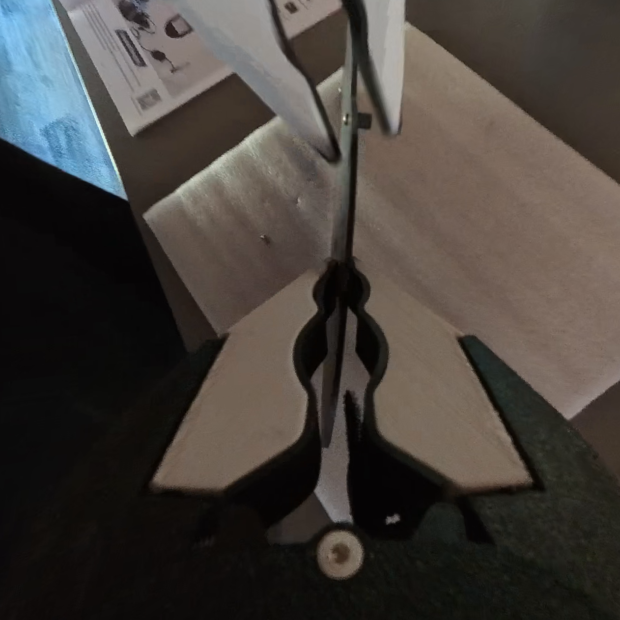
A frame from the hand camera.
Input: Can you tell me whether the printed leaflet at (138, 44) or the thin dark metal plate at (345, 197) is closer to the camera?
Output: The closer one is the thin dark metal plate.
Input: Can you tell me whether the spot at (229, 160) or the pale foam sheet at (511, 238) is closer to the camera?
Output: The closer one is the pale foam sheet at (511, 238).
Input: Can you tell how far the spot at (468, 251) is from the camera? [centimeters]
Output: That's 26.2 cm.
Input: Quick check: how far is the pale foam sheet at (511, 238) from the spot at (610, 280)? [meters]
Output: The distance is about 0.065 m.
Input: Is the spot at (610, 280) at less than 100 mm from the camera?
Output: no
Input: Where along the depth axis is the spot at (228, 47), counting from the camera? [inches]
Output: Approximately 4.5 in.
